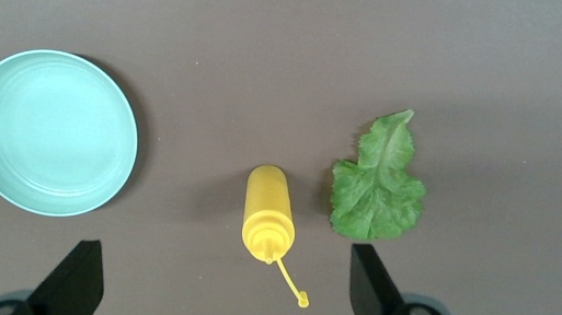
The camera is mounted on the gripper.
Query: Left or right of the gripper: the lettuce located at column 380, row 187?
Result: right
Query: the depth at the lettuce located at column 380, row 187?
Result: about 19.8 in
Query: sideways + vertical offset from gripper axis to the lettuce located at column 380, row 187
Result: 6.3 in right and 3.3 in down
